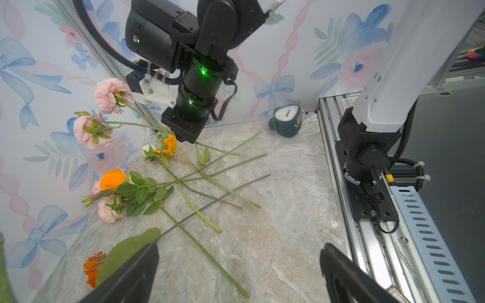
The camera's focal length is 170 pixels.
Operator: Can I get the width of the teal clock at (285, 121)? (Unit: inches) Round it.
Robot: roughly 4in
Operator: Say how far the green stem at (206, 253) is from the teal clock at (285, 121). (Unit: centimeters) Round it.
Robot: roughly 37cm
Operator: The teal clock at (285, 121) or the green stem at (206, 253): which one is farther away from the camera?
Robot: the teal clock
